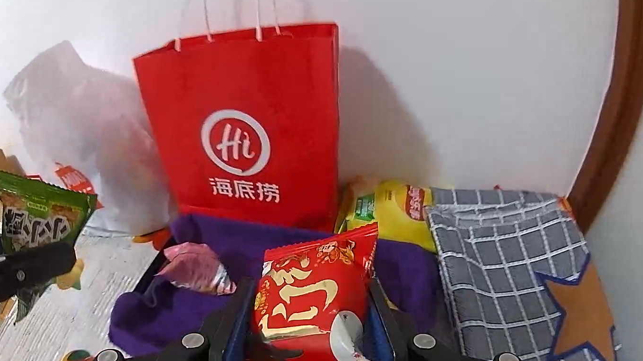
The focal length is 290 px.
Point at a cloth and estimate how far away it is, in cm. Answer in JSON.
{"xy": [156, 317], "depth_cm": 30.2}
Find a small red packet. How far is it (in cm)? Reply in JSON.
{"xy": [309, 315], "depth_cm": 8.8}
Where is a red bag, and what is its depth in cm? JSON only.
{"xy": [240, 107], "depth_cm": 28.4}
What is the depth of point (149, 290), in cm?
30.8
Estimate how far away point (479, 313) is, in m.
0.25
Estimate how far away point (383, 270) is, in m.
0.35
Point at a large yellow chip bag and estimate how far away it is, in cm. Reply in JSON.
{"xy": [393, 203], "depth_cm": 39.3}
